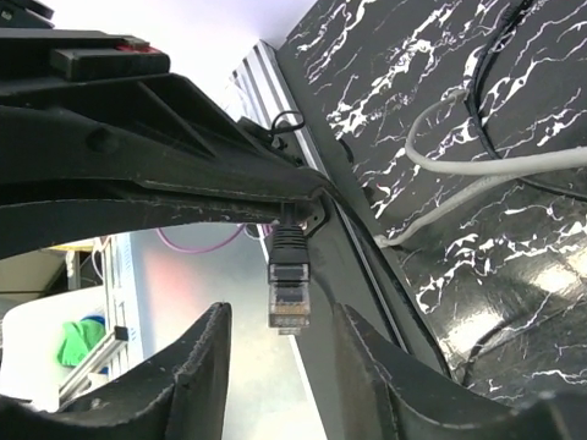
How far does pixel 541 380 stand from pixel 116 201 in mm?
372

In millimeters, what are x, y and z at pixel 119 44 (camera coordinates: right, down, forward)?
(-67, -67, 186)

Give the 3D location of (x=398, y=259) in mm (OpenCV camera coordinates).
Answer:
(113, 43, 519)

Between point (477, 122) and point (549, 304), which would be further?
point (477, 122)

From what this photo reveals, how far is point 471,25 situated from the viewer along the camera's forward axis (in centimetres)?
54.4

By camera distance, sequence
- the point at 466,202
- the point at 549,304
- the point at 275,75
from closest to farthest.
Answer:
the point at 549,304 → the point at 466,202 → the point at 275,75

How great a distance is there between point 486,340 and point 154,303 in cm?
60.4

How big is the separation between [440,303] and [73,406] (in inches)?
17.27

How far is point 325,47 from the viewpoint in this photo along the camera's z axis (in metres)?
0.72

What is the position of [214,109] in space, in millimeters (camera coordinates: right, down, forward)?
(-31, -43, 191)

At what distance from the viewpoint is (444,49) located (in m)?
0.56

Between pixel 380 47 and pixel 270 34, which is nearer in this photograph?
pixel 380 47

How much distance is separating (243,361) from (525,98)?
0.46m

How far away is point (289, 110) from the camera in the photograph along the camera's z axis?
72.7 cm

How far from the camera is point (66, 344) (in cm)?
146.3

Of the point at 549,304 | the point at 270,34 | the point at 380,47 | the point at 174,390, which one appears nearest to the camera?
the point at 174,390

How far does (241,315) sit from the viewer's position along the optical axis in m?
0.67

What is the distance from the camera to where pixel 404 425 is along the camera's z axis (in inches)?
2.44

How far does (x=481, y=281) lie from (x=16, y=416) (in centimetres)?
45.8

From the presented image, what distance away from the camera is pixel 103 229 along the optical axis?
166 millimetres

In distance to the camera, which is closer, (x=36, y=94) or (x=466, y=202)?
(x=36, y=94)

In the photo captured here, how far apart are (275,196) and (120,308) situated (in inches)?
33.65

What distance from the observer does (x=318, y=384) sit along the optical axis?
0.54 meters
